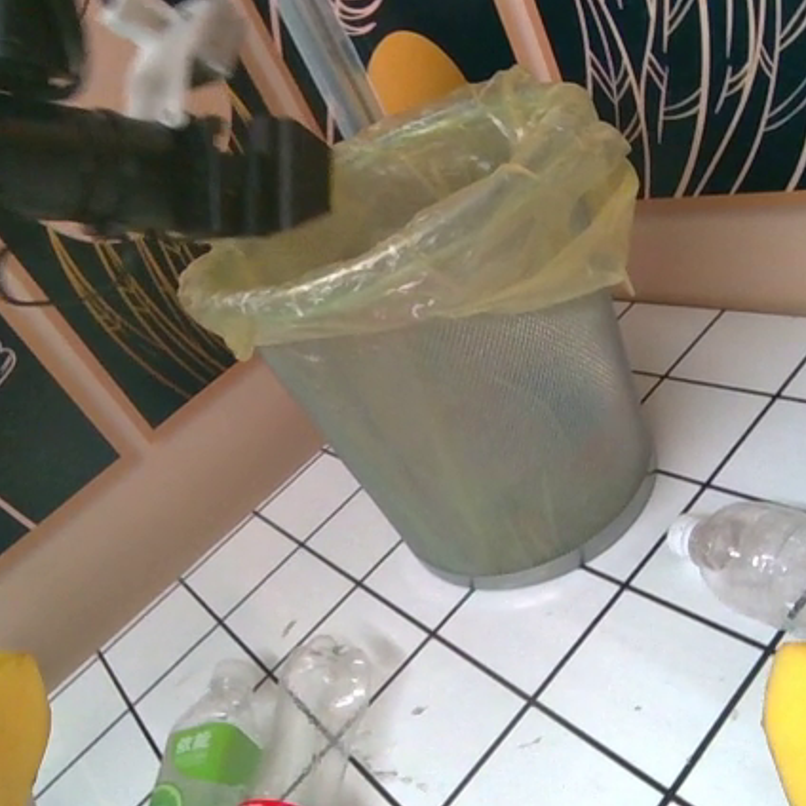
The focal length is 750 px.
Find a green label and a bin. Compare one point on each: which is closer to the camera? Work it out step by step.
Green label: pixel (211, 753), depth ≈ 47.9 cm
Bin: pixel (436, 318), depth ≈ 39.8 cm
Depths: 39.8 < 47.9
Closer: bin
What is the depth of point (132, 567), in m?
0.802
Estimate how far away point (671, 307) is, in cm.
72.2
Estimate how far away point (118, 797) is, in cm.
56.2
